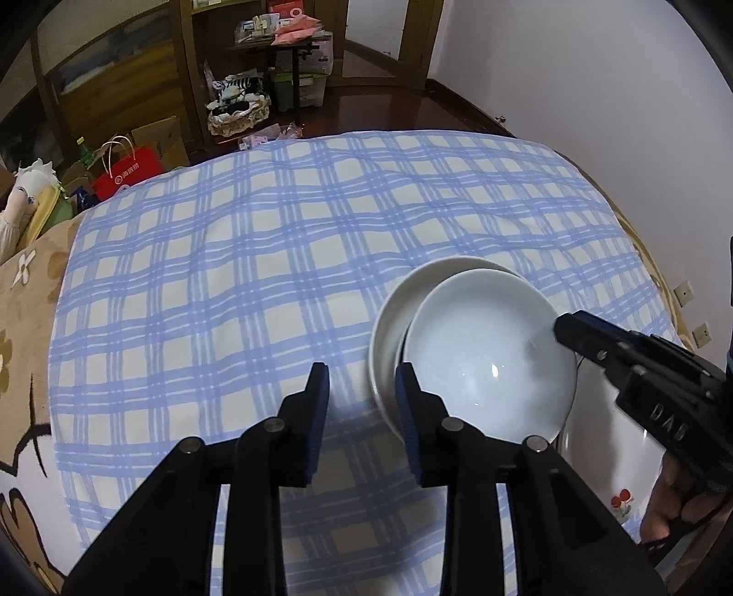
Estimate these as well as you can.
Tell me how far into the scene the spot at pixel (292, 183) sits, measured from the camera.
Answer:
around 28.7 centimeters
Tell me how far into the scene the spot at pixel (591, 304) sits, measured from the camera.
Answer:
around 23.5 centimeters
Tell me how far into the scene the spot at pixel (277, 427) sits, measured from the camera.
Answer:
around 7.6 centimeters
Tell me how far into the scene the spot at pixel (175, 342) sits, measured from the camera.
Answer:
around 19.8 centimeters
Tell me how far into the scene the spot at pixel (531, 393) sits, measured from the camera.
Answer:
around 14.4 centimeters
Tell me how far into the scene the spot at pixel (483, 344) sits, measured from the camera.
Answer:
around 15.9 centimeters
